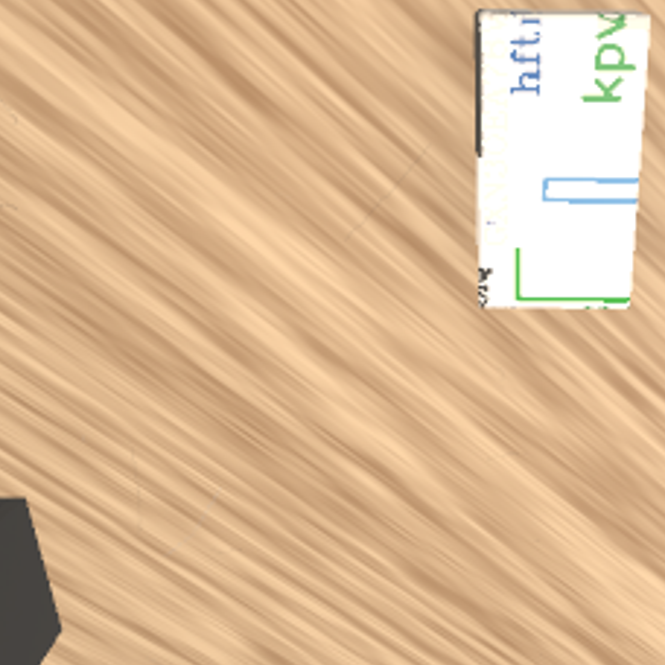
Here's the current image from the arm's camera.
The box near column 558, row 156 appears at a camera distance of 18 cm.
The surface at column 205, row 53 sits 21 cm from the camera.
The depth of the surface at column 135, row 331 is 24 cm.
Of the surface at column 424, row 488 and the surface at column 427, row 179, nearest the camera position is the surface at column 427, row 179.
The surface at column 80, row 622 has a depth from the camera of 29 cm.
